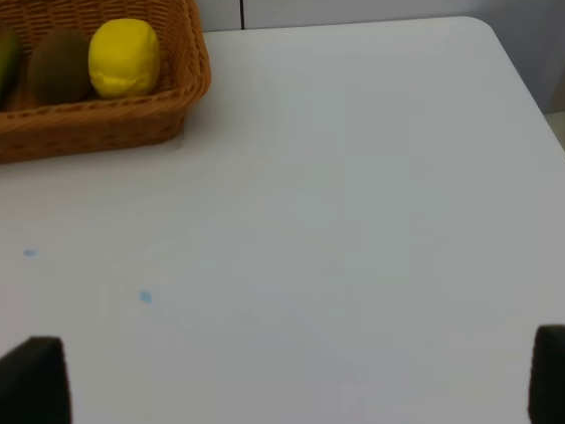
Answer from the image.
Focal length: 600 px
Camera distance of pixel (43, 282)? Maybe 45.1 centimetres.
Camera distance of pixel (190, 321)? Maybe 42.9 centimetres.
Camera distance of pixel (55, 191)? Maybe 51.3 centimetres.
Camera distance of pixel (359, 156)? Maybe 54.4 centimetres.
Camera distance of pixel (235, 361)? Maybe 40.9 centimetres.
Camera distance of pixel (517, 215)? Maybe 49.8 centimetres.
